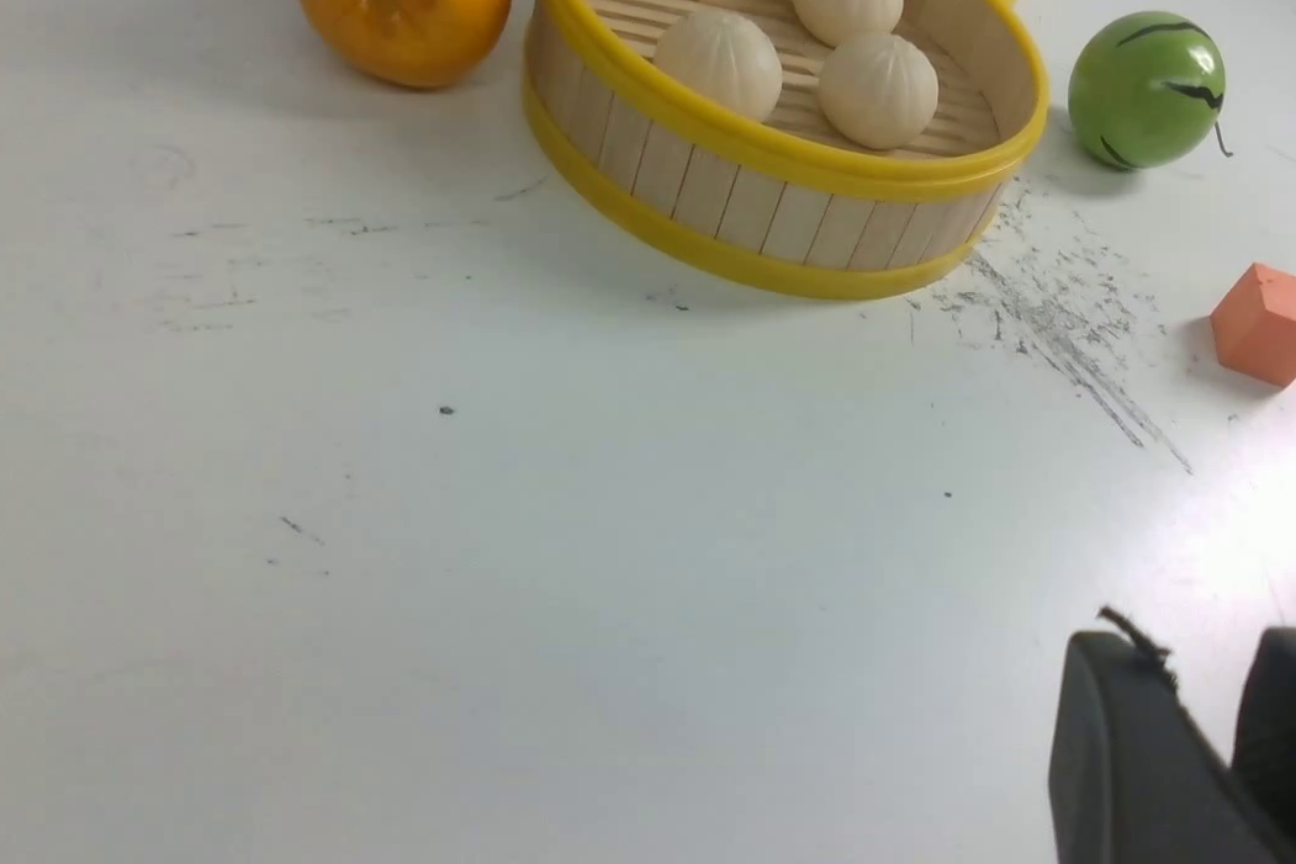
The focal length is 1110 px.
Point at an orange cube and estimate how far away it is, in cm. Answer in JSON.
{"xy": [1274, 329], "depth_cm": 49.1}
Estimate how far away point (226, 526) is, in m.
0.317
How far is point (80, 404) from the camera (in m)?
0.327
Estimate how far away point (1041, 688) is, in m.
0.365
